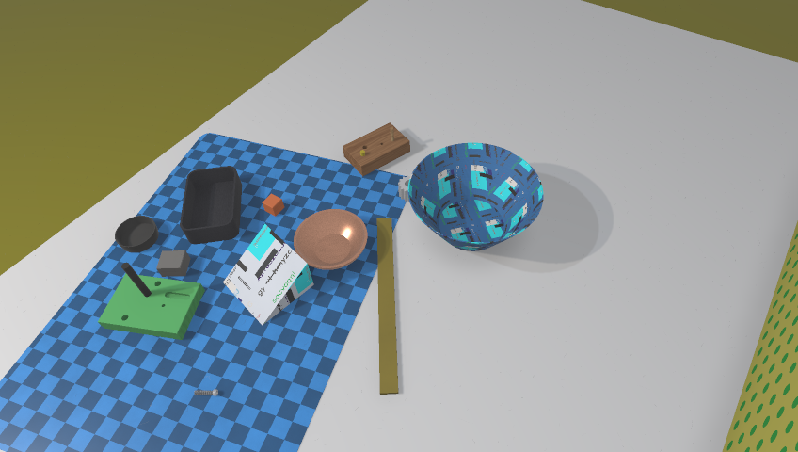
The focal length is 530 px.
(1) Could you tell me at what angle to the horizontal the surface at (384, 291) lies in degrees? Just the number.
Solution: 0
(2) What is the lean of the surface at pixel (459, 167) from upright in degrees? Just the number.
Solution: 29
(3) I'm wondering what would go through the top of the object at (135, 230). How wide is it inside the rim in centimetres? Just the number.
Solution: 5.6
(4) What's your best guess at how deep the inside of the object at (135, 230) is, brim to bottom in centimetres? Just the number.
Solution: 1.5
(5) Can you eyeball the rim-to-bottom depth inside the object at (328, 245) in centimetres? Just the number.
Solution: 2.7
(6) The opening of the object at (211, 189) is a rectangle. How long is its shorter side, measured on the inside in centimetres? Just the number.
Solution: 7.1
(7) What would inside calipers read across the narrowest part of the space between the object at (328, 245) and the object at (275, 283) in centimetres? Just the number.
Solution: 0.5
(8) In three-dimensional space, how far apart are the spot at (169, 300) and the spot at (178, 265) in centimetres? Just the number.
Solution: 5.5
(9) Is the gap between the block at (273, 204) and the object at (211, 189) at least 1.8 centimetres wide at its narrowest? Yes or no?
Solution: yes
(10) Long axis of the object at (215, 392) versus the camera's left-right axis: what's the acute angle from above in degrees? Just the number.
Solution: 2
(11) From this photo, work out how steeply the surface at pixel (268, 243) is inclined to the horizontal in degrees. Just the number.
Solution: 31
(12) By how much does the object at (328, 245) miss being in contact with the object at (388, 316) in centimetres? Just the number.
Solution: 2.2
